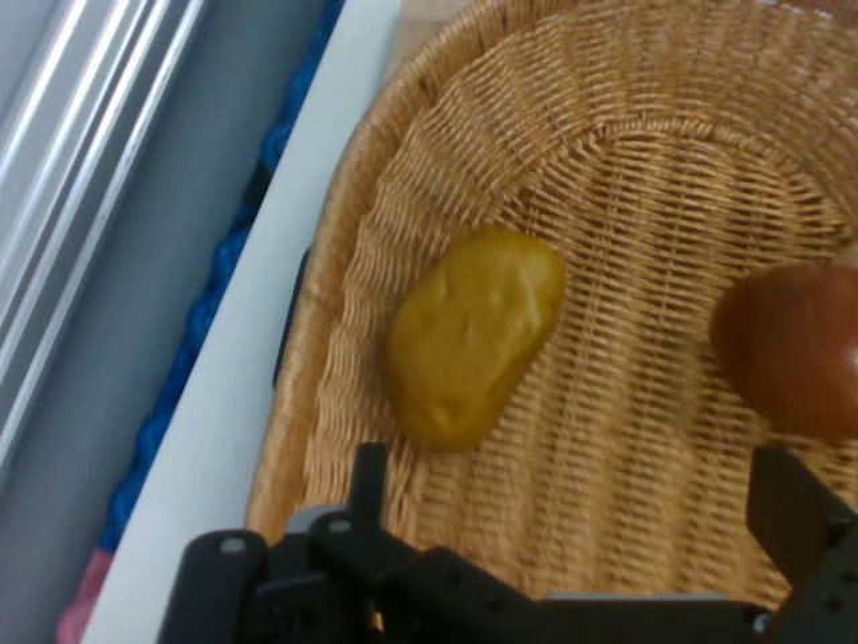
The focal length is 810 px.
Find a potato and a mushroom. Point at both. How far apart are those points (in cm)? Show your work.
Potato: at (471, 334), depth: about 30.5 cm
Mushroom: at (790, 346), depth: about 28.3 cm
Difference in the image plane: about 10.9 cm
Depth difference = 30.5 - 28.3 = 2.2 cm
Total distance = sqrt(difference in the image plane^2 + depth difference^2) = sqrt(10.9^2 + 2.2^2) = 11.1 cm
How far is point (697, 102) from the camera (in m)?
0.353
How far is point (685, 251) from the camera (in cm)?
34.6
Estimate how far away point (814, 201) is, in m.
0.342
